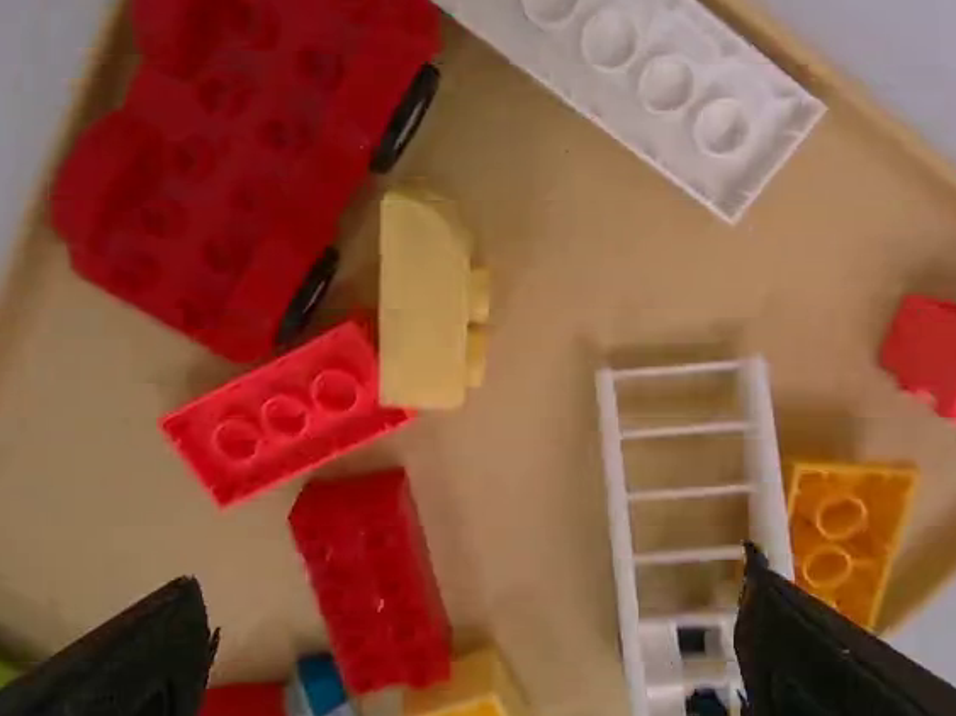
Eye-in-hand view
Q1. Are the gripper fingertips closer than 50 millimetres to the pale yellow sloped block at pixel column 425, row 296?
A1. no

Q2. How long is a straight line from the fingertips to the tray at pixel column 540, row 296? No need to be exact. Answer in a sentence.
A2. The Euclidean distance from the gripper fingertips to the tray at pixel column 540, row 296 is 104 millimetres.

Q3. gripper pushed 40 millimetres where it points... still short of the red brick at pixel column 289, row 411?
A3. yes

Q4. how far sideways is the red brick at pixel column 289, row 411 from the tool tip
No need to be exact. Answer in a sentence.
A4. To line the gripper up with the red brick at pixel column 289, row 411, it needs to move 49 millimetres left.

